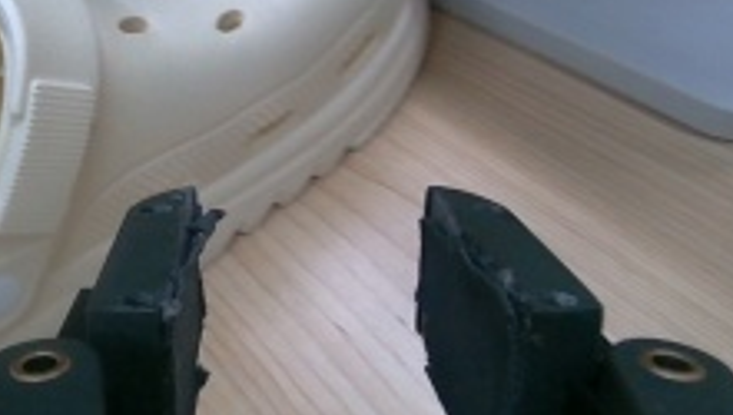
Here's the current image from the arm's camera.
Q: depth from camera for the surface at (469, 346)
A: Depth: 8.9 centimeters.
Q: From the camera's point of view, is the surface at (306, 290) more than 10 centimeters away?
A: Yes
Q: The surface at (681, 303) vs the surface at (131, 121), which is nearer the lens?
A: The surface at (131, 121) is closer to the camera.
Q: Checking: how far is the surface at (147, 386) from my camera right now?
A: 7.2 centimeters.
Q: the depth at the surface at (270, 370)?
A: It's about 20.6 centimeters away.
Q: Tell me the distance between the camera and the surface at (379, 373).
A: The camera is 20.3 centimeters from the surface at (379, 373).
